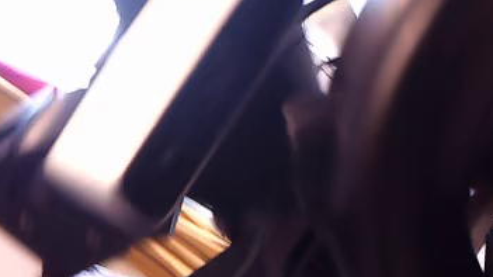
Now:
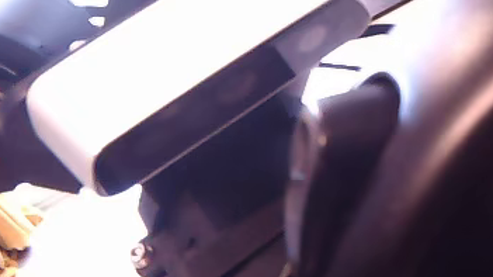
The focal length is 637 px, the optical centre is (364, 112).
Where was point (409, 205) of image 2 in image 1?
[374, 144]
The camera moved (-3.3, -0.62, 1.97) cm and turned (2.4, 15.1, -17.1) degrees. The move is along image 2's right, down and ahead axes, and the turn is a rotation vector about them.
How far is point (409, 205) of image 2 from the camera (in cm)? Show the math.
In image 1: (374, 144)
Lens distortion: small
Without the rotation = (374, 144) rotated by (-2.4, -15.1, 17.1) degrees = (191, 148)
Disparity in x = 191 − 409 = -218 px
Pixels from centre = 191 − 364 = -173 px
Depth = (focal length × move right − pixels from centre × move ahead) ÷ disparity = (637 × (-3.3) − (-173) × 1.97) ÷ (-218) = (-2102.1 − (-340.81)) ÷ (-218) = -1761.29 ÷ (-218) = 8.1 cm
